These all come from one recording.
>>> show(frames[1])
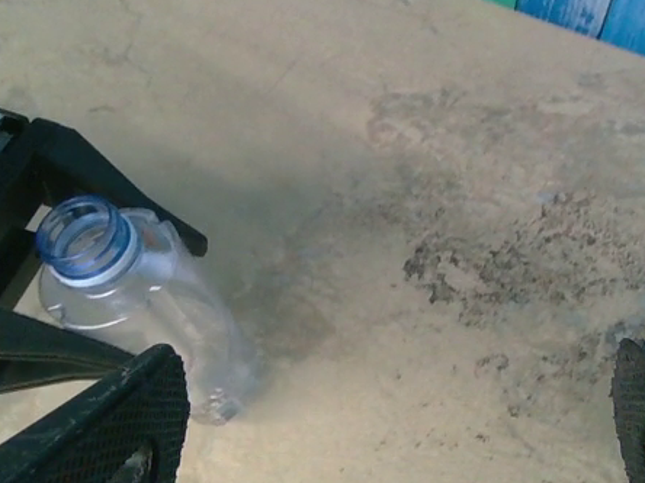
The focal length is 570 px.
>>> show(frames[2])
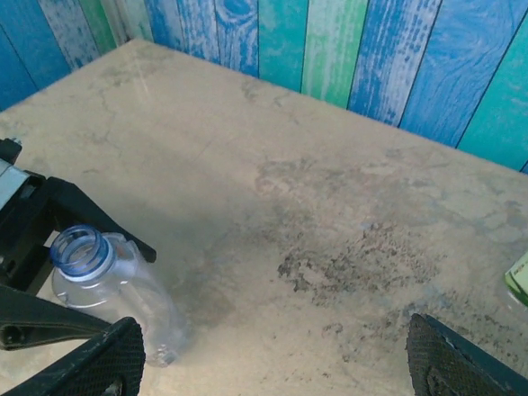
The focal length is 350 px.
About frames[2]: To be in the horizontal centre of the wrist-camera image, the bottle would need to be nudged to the right.
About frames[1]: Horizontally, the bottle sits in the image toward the left.
